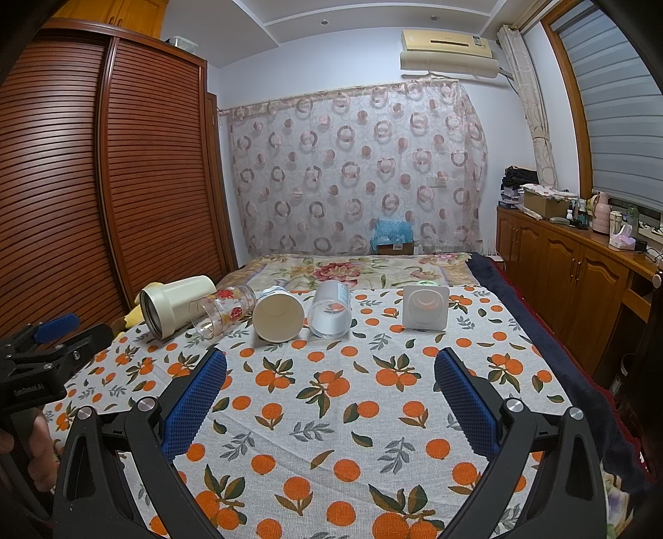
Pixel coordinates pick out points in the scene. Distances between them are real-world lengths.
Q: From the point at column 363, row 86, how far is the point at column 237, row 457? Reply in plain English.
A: The distance is about 2.43 m.
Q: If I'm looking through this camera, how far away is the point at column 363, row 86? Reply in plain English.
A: The depth is 1.74 m.
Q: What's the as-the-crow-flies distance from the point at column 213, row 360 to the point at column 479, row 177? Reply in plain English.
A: roughly 2.35 m
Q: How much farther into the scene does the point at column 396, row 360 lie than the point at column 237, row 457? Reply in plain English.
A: I'd say 0.11 m.
